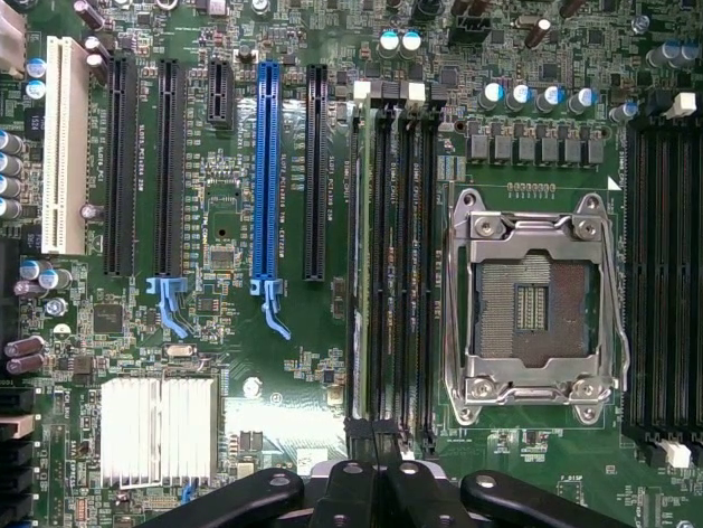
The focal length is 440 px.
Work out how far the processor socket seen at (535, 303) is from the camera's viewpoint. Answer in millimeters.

It's about 194 mm away.

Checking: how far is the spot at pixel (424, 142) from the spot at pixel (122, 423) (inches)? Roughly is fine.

Straight line: 7 in.

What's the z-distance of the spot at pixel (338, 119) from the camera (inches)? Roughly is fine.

It's 8 in away.

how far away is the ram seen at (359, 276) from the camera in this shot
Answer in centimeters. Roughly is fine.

The camera is 19 cm from the ram seen at (359, 276).

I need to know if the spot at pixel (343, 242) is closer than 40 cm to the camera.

Yes.

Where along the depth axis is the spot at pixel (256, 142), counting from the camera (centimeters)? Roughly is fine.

It's 19 cm away.

